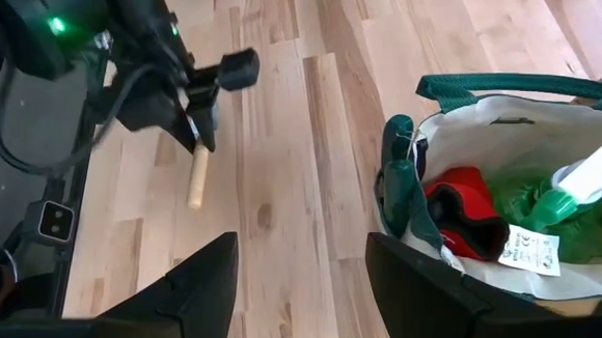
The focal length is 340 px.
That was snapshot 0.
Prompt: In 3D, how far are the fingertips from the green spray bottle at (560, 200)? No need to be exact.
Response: 154mm

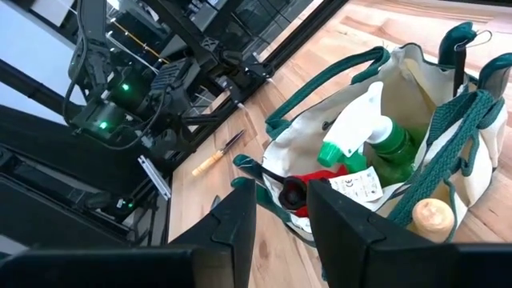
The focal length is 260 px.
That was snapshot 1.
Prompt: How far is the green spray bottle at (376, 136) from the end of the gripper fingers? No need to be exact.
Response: 142mm

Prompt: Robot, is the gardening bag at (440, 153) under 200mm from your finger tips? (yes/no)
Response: yes

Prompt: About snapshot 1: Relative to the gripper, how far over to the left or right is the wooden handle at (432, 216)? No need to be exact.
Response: 63mm right

